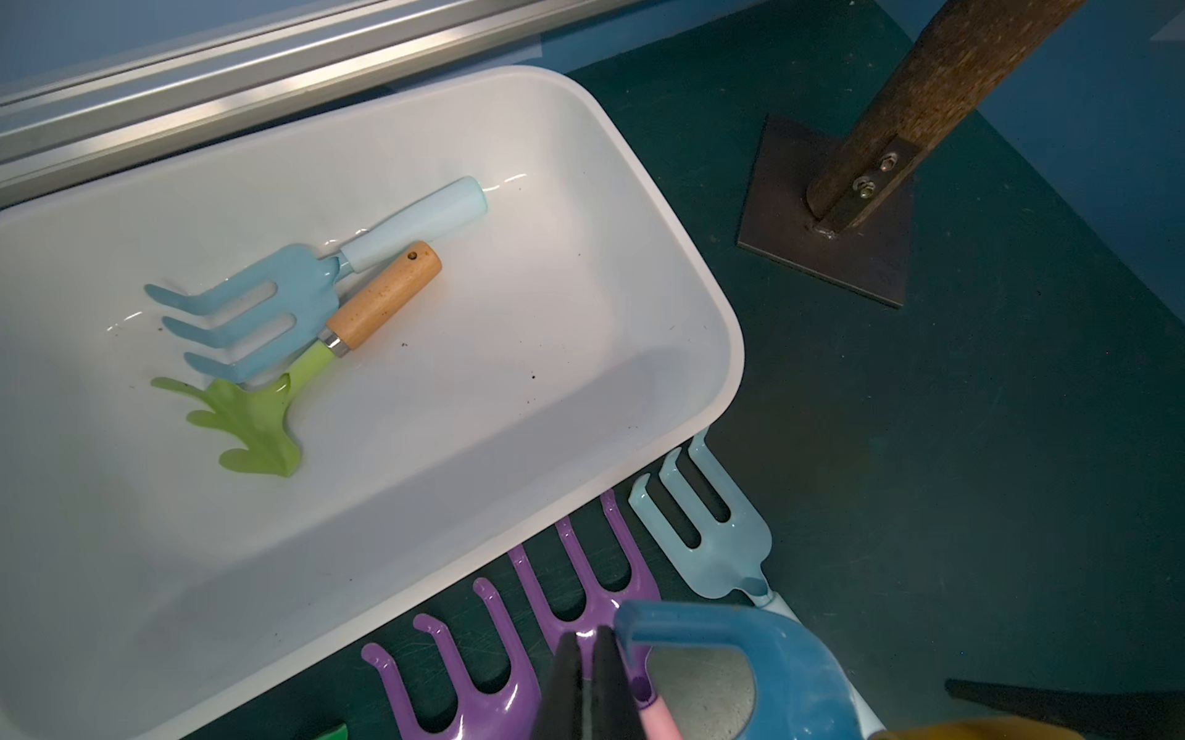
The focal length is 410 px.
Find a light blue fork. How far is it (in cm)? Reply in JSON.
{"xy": [257, 314], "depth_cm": 25.6}
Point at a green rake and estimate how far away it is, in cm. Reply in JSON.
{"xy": [257, 423], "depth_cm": 24.3}
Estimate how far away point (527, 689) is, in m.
0.222
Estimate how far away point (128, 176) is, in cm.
20.6
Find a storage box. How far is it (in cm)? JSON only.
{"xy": [724, 333], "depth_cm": 22.6}
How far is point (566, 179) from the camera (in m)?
0.299
